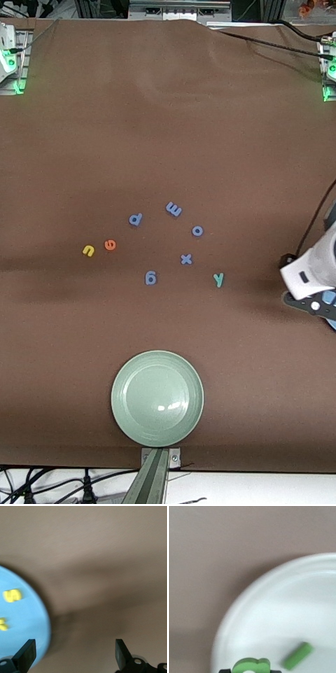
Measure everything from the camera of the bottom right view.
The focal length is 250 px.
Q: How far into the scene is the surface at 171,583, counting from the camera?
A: 21.8 cm.
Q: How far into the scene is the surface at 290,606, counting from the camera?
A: 21.7 cm.
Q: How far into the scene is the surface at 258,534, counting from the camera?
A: 20.9 cm.
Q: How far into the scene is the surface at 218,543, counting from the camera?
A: 21.1 cm.
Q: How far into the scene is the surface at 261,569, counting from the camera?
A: 21.5 cm.
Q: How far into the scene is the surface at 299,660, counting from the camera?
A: 22.5 cm.
